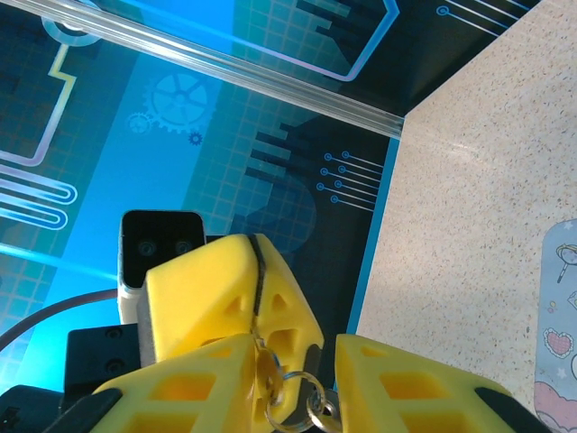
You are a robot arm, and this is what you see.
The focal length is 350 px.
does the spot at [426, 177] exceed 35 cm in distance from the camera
Yes.
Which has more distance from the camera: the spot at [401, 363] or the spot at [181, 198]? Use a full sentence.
Of the spot at [181, 198] and the spot at [401, 363], the camera is farther from the spot at [181, 198].
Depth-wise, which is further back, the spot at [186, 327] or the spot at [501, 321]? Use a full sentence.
Of the spot at [186, 327] and the spot at [501, 321], the one sitting further away is the spot at [501, 321].
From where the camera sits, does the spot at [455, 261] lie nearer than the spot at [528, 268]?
No.
